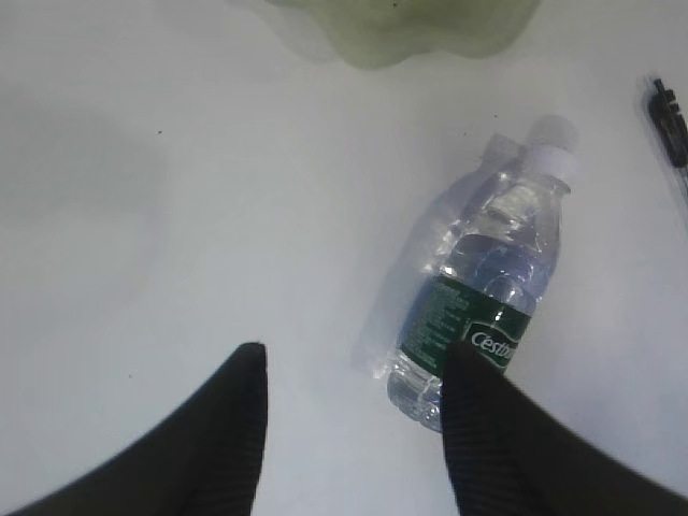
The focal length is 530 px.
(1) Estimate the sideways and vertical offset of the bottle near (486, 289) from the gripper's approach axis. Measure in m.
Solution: right: 0.076 m and down: 0.059 m
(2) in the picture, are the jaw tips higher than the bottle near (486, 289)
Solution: no
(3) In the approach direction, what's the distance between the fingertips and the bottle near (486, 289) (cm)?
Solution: 16.5 cm
